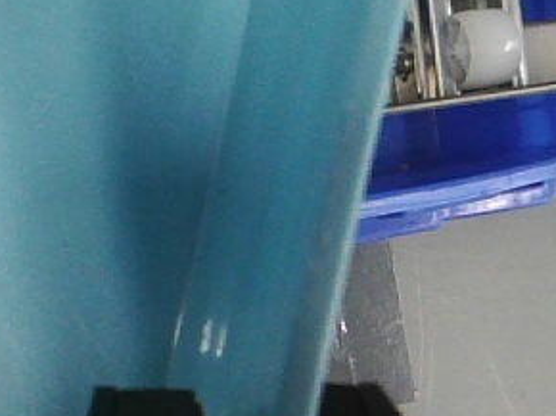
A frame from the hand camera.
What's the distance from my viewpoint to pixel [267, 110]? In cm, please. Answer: 15.8
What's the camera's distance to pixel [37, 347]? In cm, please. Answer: 16.9
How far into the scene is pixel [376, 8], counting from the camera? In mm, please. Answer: 115
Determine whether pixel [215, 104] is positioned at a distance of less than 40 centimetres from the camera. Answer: Yes.
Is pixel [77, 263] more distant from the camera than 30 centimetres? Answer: No.
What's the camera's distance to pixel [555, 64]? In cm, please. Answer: 36.9
